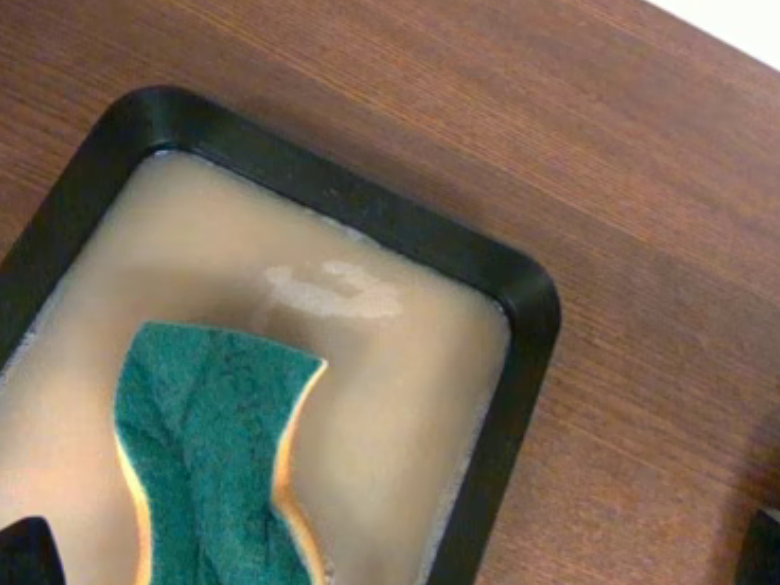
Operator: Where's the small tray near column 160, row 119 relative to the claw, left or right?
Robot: left
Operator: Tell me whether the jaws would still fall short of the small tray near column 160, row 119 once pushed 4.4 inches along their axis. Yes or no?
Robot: yes
